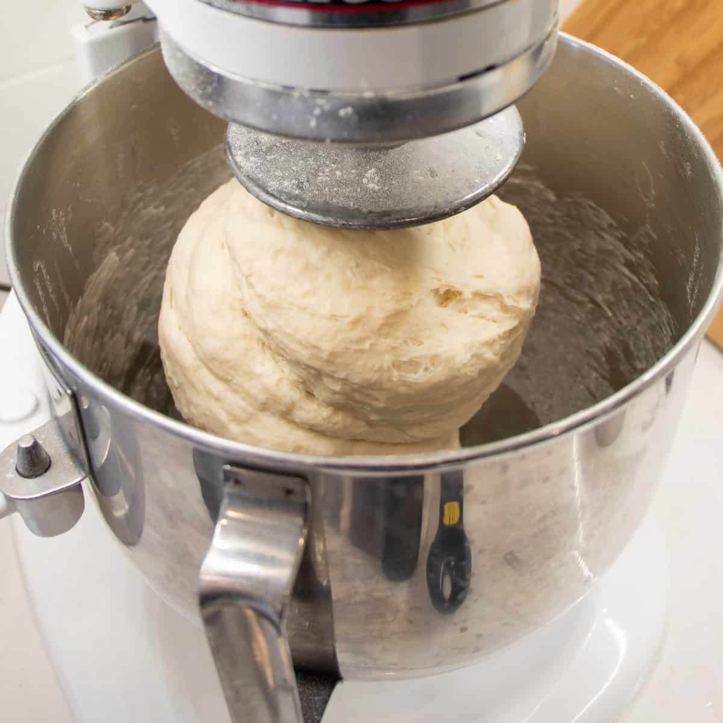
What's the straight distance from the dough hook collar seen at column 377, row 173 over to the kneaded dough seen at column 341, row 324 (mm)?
54 millimetres
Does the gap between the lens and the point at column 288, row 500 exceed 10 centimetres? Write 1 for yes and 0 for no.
1
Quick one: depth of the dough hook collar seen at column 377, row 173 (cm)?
37.6 centimetres
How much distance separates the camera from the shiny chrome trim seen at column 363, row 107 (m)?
0.295 metres
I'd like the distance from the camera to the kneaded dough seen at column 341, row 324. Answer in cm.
40.4 centimetres
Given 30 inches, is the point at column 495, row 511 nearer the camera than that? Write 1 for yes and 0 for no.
1
